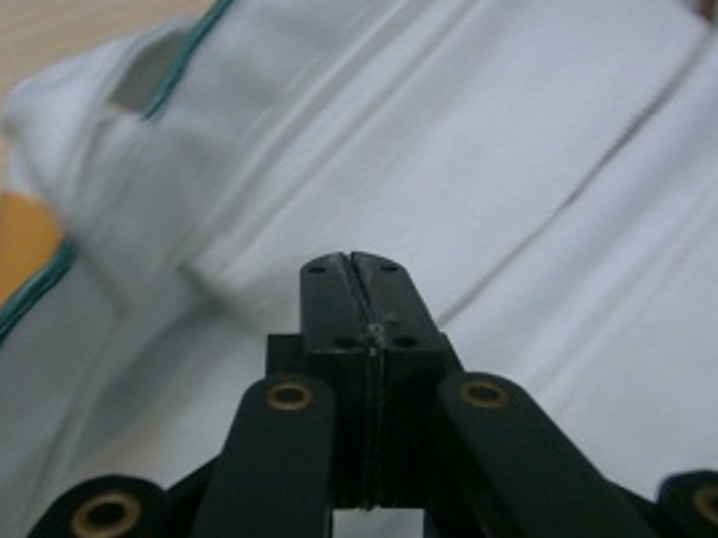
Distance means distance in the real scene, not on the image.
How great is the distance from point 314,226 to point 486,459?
0.164 meters

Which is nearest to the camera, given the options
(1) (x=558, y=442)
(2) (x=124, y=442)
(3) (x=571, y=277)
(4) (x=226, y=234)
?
(1) (x=558, y=442)

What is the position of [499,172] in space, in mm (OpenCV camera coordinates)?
(56, -39, 239)

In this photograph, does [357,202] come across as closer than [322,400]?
No

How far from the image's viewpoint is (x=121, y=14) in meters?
0.316

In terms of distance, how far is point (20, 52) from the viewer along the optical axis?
29.0cm

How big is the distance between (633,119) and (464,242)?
9.8cm

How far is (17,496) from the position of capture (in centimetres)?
15.5

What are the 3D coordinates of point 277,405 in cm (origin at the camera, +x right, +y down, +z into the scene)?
(-1.0, 1.6, 6.8)

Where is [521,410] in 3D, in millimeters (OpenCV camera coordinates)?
(18, 16, 69)

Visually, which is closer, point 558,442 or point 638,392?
point 558,442

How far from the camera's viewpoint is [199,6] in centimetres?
33.0

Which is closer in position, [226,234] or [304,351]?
[304,351]

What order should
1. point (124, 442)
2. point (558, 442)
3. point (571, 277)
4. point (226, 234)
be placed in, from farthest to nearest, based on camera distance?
point (571, 277)
point (226, 234)
point (124, 442)
point (558, 442)

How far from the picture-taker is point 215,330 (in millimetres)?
199

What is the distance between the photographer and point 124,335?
7.23 inches

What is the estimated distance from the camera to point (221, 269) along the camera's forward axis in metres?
0.203

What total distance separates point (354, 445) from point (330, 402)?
0.044 feet

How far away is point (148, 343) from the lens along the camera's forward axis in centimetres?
18.9

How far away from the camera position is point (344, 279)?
9.8 centimetres

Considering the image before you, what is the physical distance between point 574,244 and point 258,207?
12.4cm

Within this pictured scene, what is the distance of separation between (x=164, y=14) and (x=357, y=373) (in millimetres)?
312

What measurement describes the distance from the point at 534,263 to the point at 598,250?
0.089 ft
